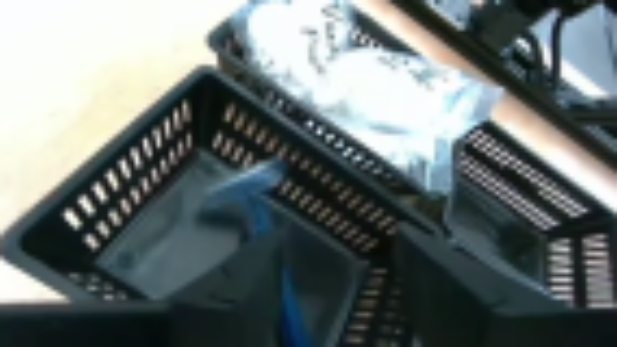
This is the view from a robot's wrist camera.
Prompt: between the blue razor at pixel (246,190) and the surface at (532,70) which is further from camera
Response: the surface at (532,70)

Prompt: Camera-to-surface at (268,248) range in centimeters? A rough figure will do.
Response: 9 cm

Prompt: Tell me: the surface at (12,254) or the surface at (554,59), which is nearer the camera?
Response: the surface at (12,254)

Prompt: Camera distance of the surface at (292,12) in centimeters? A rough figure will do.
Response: 20 cm

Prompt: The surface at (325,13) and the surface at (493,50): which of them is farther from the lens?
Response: the surface at (493,50)

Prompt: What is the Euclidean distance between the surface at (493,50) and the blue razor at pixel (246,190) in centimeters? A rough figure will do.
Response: 33 cm

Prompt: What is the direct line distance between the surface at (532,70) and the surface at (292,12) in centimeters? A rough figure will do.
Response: 32 cm

